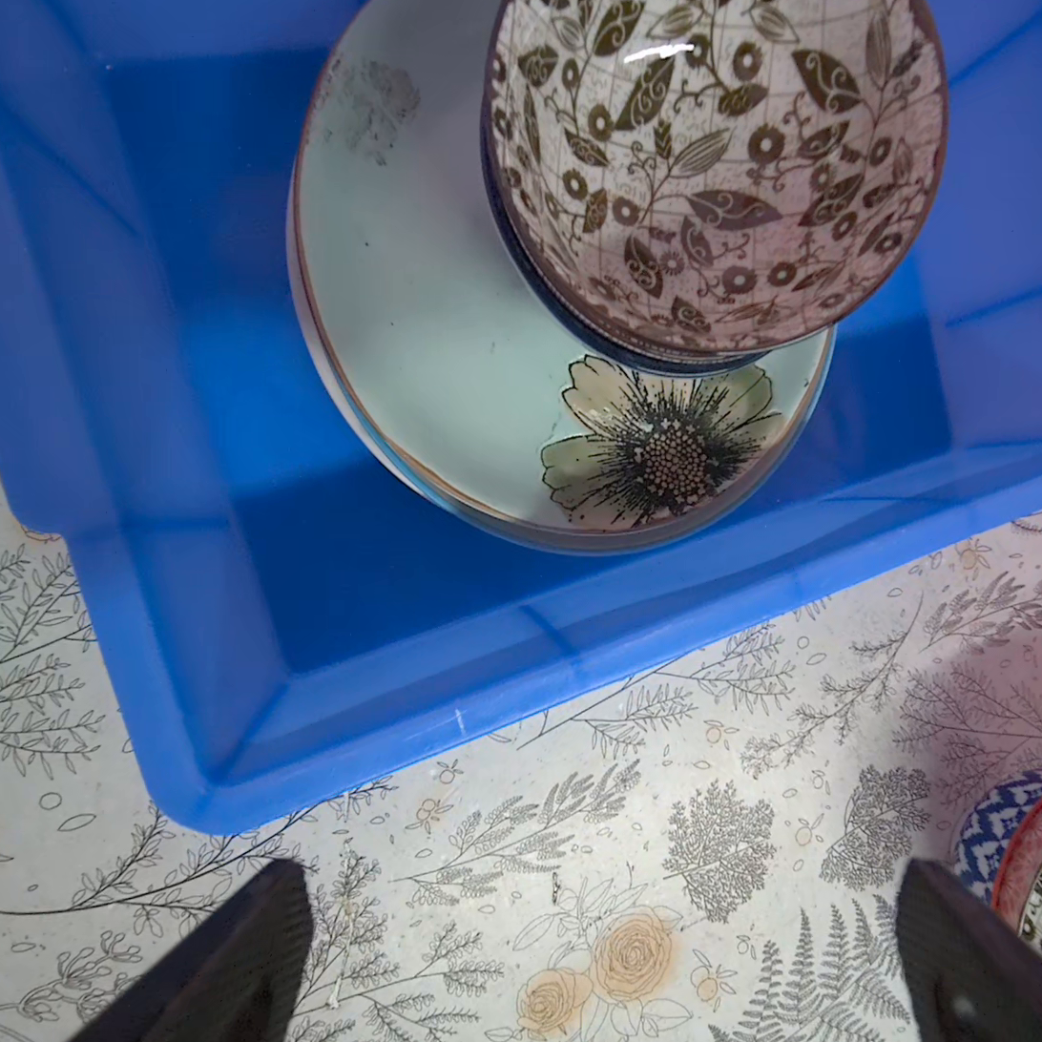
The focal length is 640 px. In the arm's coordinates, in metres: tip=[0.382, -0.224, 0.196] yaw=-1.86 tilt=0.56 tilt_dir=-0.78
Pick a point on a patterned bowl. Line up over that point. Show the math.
Patterned bowl: pixel (714, 105)
Where the gripper would land: (509, 732)
Error right in the picture: about 0.063 m
Error up in the picture: about 0.180 m
Picture right, in the arm's axes = (cos(yaw), sin(yaw)) = (cos(-1.86), sin(-1.86)) = (-0.285, -0.958)
Picture up, in the arm's axes = (-sin(yaw), cos(yaw)) = (0.958, -0.285)
Move = error right * picture right + error up * picture up = 0.063 * (-0.285, -0.958) + 0.180 * (0.958, -0.285) = (0.154, -0.112) m
New position = tip + move = (0.382, -0.224) + (0.154, -0.112) = (0.536, -0.336) m
Length of the move = sqrt(0.154^2 + (-0.112)^2) = 0.190 m
Lined up before the move (within 0.02 m)? 0.190 >= 0.02, so no
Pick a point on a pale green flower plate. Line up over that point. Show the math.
Pale green flower plate: pixel (587, 455)
Where the gripper would land: (509, 732)
Error right in the picture: about 0.036 m
Error up in the picture: about 0.081 m
Picture right, in the arm's axes = (cos(yaw), sin(yaw)) = (cos(-1.86), sin(-1.86)) = (-0.285, -0.958)
Picture up, in the arm's axes = (-sin(yaw), cos(yaw)) = (0.958, -0.285)
Move = error right * picture right + error up * picture up = 0.036 * (-0.285, -0.958) + 0.081 * (0.958, -0.285) = (0.067, -0.058) m
New position = tip + move = (0.382, -0.224) + (0.067, -0.058) = (0.449, -0.282) m
Length of the move = sqrt(0.067^2 + (-0.058)^2) = 0.089 m
Lined up before the move (within 0.02 m)? 0.089 >= 0.02, so no
